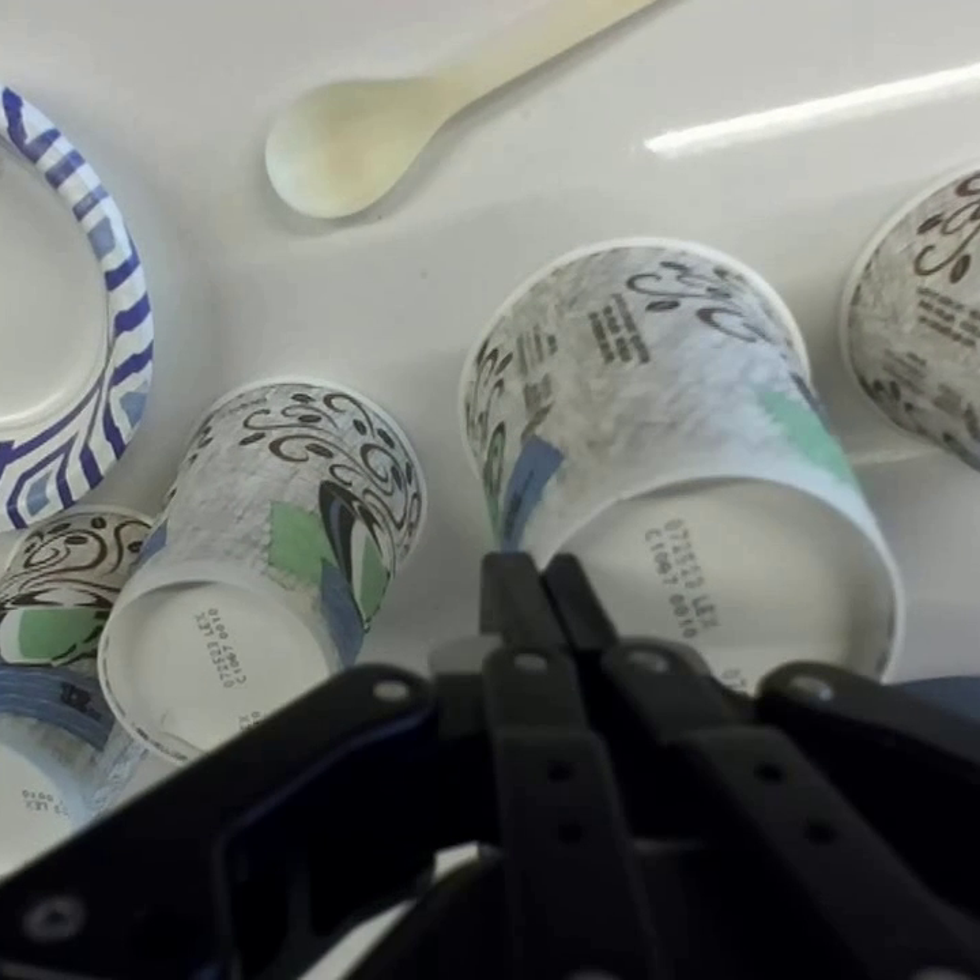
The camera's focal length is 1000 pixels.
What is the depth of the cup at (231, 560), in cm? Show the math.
Real span ≈ 6.3 cm
Opposite edges: (155, 526), (369, 624)
Apparent span = √((369 − 155)² + (624 − 526)²) = 235 px
Distance from the camera = focal length × real span ÷ apparent span = 1000 × 6.3 ÷ 235 = 26.8 cm
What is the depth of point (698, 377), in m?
0.19
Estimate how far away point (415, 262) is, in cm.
31.2
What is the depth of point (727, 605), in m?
0.17
